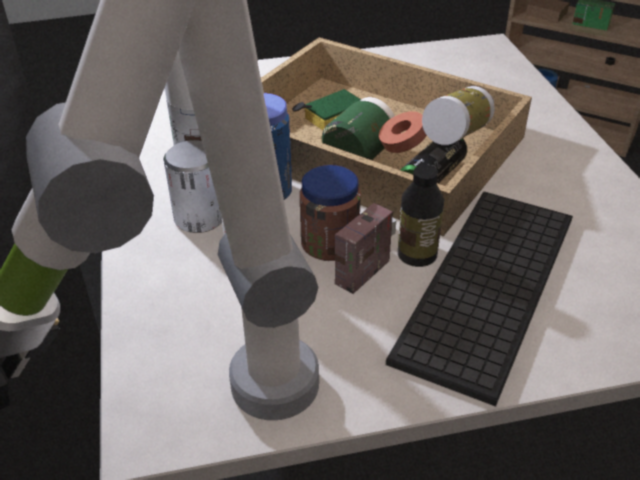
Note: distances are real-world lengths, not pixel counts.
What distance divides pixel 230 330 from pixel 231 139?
37.0cm

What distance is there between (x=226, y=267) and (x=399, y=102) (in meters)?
0.687

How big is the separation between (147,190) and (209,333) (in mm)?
422

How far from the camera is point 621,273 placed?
970 mm

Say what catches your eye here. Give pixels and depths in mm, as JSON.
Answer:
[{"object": "bottle", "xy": [457, 115], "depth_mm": 1035}]

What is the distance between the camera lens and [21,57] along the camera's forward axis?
344.7cm

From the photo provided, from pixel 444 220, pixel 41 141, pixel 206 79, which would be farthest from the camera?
pixel 444 220

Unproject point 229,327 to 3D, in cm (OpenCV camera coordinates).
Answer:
(-11.0, 10.6, 90.2)

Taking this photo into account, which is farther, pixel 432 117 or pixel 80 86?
pixel 432 117

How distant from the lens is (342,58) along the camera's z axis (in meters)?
1.323

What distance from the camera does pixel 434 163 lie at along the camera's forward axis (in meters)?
1.060

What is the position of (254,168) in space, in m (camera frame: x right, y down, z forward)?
(-0.053, -0.058, 0.606)

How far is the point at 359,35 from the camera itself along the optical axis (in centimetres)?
359.4

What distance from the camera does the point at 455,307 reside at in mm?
901

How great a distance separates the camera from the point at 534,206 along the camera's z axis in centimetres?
105.7

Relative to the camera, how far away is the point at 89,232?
1.646ft

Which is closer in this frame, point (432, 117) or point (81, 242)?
point (81, 242)

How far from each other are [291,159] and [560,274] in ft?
1.369
